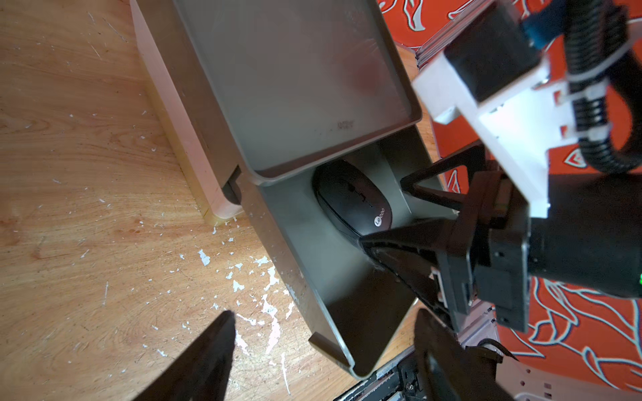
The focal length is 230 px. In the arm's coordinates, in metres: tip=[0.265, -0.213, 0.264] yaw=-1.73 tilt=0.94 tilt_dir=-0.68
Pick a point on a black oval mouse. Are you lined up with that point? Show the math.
Black oval mouse: pixel (353, 202)
Where the gripper would land if it went straight down: (217, 287)
Gap right in the image ≈ 0.089 m
Gap up in the image ≈ 0.081 m
Image right, in the arm's axes = (cos(yaw), sin(yaw)) = (cos(-1.73), sin(-1.73)) = (-0.159, -0.987)
Image up, in the arm's axes = (-sin(yaw), cos(yaw)) = (0.987, -0.159)
Move = gap right × image right + gap up × image up = 0.089 × (-0.159, -0.987) + 0.081 × (0.987, -0.159) = (0.066, -0.101) m
Target = tip + move = (0.265, -0.213) + (0.066, -0.101) = (0.331, -0.314) m
Length of the move = √(0.066² + (-0.101)²) = 0.121 m
Lined up (within 0.02 m)? 0.121 ≥ 0.02, so no
